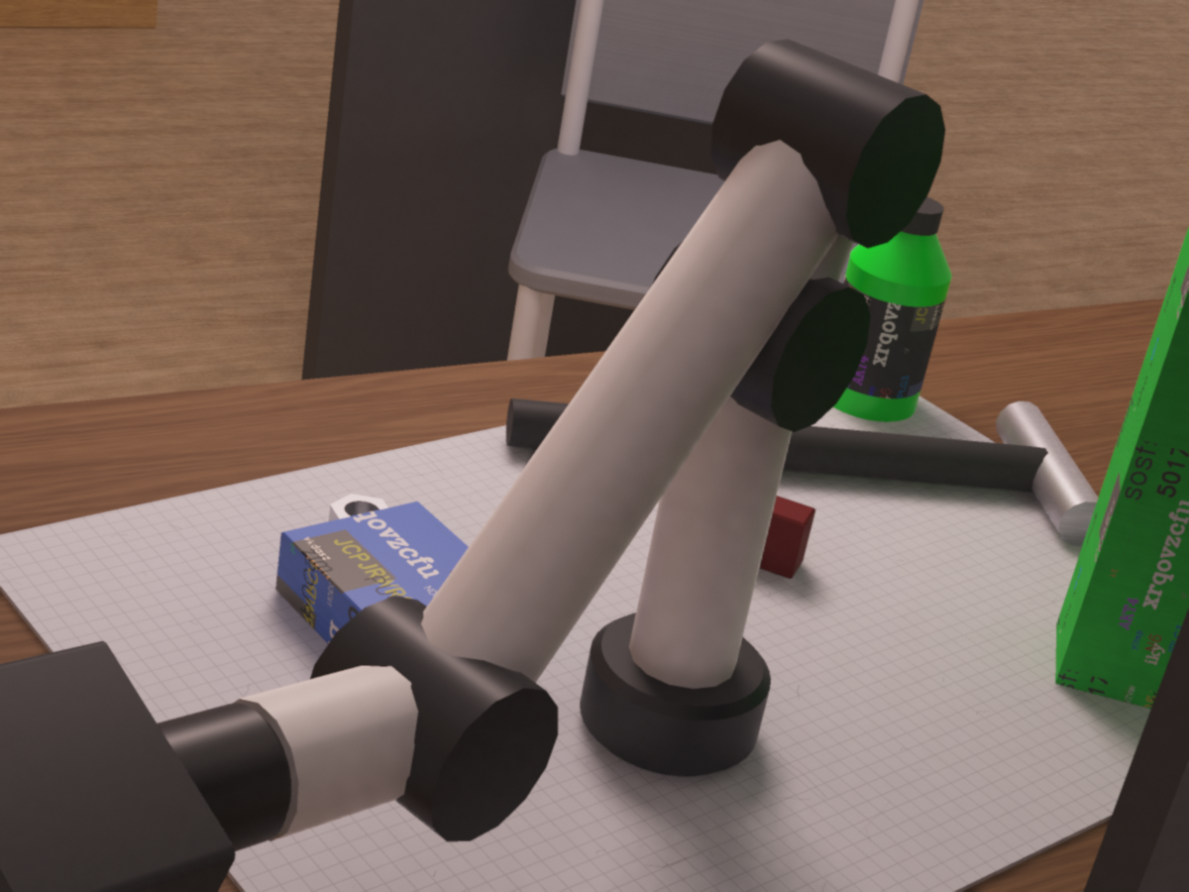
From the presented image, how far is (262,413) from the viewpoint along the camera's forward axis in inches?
38.24

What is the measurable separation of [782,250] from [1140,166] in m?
3.94

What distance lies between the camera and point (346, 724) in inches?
22.67

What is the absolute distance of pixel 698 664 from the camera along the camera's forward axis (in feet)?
2.46

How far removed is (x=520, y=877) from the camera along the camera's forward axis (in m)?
0.69

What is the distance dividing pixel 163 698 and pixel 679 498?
8.64 inches

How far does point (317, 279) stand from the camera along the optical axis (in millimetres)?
2513

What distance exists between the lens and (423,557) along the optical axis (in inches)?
32.06

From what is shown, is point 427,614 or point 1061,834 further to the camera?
point 1061,834

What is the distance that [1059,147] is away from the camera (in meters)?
4.39

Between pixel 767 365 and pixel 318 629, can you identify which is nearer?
pixel 767 365

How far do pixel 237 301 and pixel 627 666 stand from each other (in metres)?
2.30

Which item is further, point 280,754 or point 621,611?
point 621,611

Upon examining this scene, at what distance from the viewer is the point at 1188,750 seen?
28.7 cm

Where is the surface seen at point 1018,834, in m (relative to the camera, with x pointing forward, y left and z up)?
(0.763, -0.170, -0.156)

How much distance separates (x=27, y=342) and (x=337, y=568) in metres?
2.07

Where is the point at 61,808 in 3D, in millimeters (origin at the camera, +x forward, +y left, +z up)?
(498, 140, -95)
